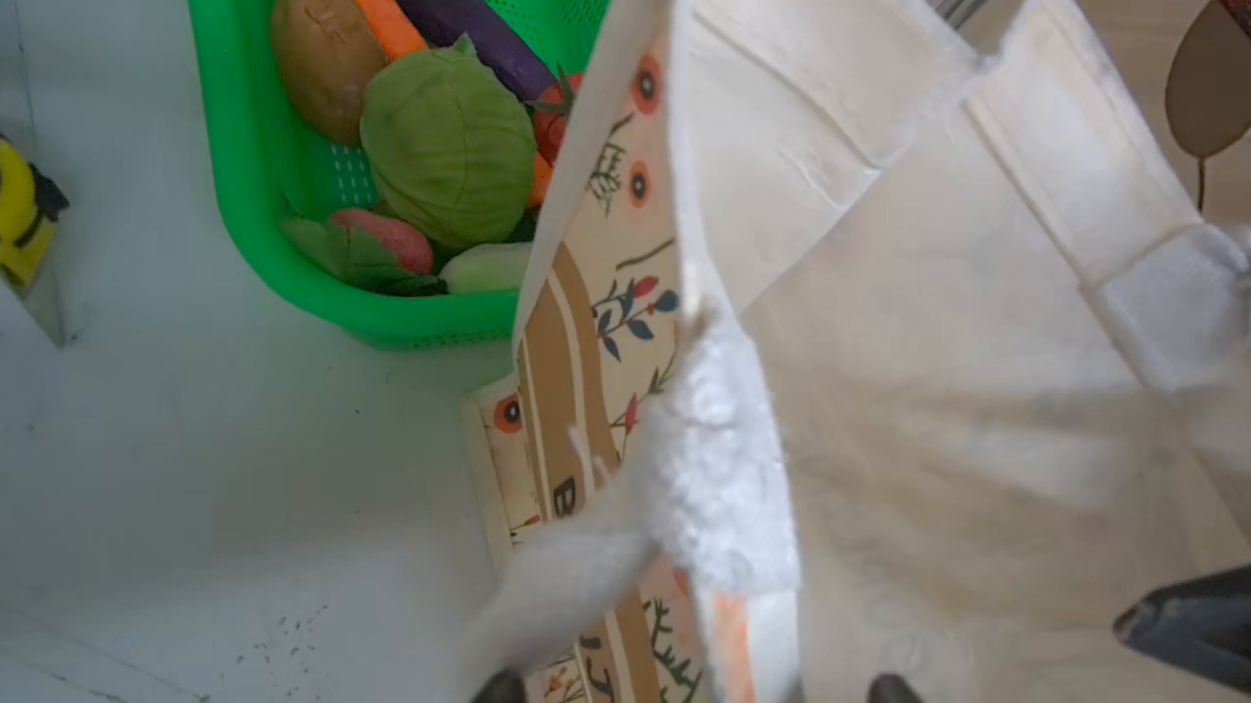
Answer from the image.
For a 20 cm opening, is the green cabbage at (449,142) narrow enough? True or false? true
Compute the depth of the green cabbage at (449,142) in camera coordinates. roughly 28.9 cm
